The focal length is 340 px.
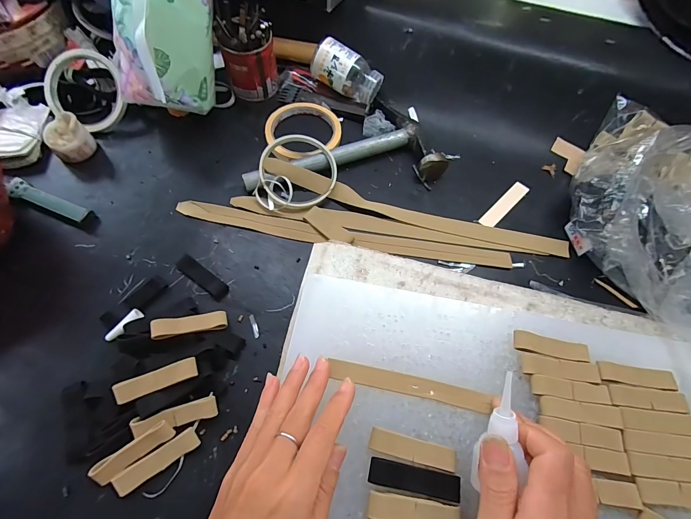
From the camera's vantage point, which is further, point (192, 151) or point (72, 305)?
point (192, 151)

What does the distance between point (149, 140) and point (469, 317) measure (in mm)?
422

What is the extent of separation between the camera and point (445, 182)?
1.360 feet

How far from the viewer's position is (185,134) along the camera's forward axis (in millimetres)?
428

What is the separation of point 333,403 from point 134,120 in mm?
429

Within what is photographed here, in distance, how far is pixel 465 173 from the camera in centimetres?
42.1

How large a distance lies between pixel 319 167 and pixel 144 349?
10.02 inches

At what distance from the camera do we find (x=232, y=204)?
375 millimetres

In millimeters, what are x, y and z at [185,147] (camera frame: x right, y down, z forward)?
(-197, -137, 418)

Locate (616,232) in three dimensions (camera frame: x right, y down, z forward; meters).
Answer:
(0.258, -0.026, 0.323)

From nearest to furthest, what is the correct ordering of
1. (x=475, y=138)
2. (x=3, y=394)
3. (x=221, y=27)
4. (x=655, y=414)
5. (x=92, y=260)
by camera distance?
(x=655, y=414) → (x=3, y=394) → (x=92, y=260) → (x=221, y=27) → (x=475, y=138)

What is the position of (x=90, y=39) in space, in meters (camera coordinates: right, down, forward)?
(-0.328, -0.283, 0.437)

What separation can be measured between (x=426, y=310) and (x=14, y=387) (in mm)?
363

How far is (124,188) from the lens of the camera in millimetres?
388

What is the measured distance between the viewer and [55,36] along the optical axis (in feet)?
1.408

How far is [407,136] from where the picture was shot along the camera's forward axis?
0.416 m

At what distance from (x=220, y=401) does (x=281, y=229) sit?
178mm

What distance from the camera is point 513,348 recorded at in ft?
0.925

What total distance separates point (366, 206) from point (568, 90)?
299 millimetres

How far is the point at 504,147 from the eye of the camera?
43.9cm

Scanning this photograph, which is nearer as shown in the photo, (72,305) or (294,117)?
(72,305)

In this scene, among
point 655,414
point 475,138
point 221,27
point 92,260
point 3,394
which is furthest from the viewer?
point 475,138

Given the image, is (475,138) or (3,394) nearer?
(3,394)
